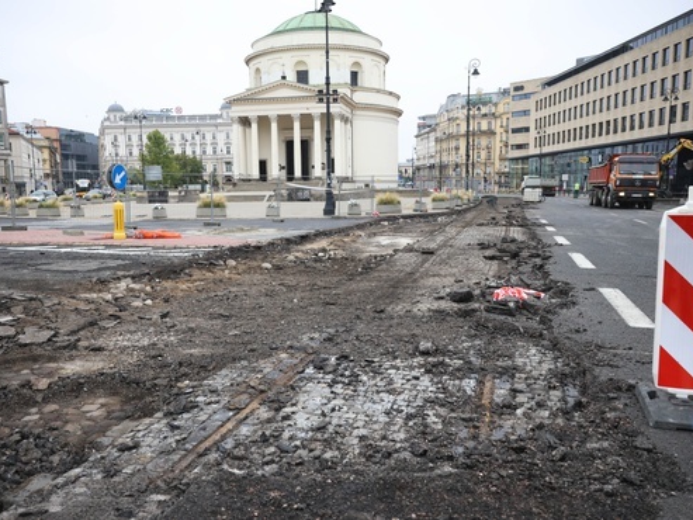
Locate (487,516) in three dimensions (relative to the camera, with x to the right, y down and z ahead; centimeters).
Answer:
(61, 111, 246)

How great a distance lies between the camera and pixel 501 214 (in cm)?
2740

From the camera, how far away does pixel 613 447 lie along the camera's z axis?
311 centimetres

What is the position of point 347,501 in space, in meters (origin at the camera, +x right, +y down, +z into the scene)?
(0.01, 1.10, 2.58)

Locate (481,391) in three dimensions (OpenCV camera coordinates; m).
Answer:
(0.93, 0.91, 3.93)

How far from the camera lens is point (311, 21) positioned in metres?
69.9

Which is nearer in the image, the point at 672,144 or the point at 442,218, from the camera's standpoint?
the point at 442,218

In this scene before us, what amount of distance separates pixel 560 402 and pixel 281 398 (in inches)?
72.0

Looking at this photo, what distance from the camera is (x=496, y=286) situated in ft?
25.6

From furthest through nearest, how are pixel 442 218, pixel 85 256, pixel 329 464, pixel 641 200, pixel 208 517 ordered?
1. pixel 641 200
2. pixel 442 218
3. pixel 85 256
4. pixel 329 464
5. pixel 208 517

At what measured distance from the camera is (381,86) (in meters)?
75.1

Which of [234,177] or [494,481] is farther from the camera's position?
[234,177]

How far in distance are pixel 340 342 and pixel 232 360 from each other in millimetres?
1028

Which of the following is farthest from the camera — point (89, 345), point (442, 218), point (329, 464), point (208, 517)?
point (442, 218)

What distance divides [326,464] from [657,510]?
4.98ft

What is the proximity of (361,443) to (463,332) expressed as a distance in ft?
8.53

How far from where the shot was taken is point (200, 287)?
810cm

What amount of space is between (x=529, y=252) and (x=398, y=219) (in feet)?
40.8

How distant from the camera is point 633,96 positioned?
6557cm

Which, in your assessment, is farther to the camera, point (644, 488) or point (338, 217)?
point (338, 217)

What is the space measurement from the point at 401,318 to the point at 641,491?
354 centimetres

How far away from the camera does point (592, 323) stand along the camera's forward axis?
5.93 meters

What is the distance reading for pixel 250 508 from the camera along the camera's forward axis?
252cm
